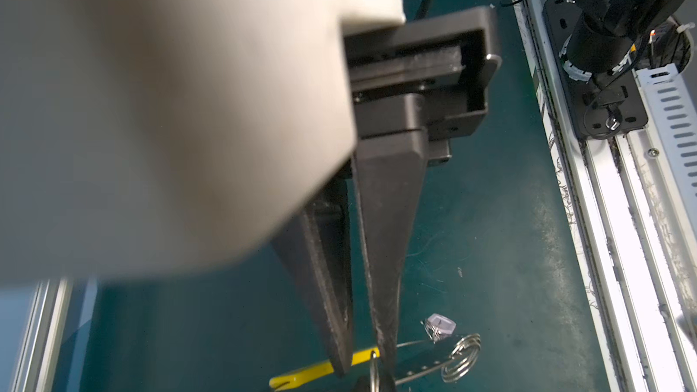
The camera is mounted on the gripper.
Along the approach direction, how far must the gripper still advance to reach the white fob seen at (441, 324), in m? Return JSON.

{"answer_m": 0.182}

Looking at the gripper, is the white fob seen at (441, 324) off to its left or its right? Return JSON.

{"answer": "right"}

